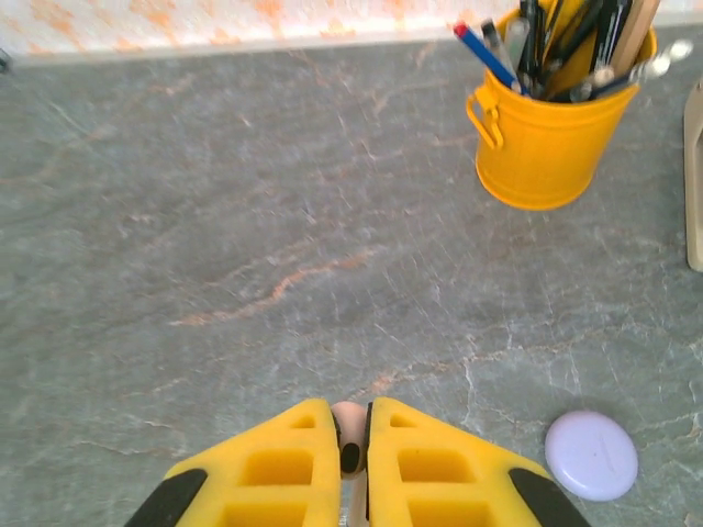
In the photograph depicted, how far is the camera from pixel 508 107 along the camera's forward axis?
257mm

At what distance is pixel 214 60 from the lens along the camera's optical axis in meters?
0.488

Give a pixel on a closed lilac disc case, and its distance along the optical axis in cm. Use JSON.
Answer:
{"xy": [592, 456], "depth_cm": 24.8}

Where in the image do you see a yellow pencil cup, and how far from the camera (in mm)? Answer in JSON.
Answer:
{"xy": [555, 121], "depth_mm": 247}

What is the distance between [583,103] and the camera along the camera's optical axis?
23.7cm

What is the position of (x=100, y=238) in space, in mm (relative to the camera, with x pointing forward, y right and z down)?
(414, -248, -21)

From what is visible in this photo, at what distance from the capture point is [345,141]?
0.403 metres

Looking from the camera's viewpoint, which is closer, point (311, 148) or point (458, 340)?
point (458, 340)

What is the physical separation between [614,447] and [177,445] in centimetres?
29.4

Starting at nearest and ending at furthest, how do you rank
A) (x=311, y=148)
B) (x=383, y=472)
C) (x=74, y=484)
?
(x=383, y=472) → (x=74, y=484) → (x=311, y=148)

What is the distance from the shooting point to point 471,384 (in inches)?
11.64

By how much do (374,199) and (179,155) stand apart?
0.214 meters

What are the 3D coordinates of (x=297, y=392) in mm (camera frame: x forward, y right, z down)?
(317, -43, 98)

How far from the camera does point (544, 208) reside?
1.100 ft

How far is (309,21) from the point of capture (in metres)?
0.478

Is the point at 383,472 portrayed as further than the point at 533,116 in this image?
No

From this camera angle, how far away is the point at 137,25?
0.520 metres

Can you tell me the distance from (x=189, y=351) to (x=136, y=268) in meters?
0.104

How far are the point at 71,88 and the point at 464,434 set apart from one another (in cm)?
62.5
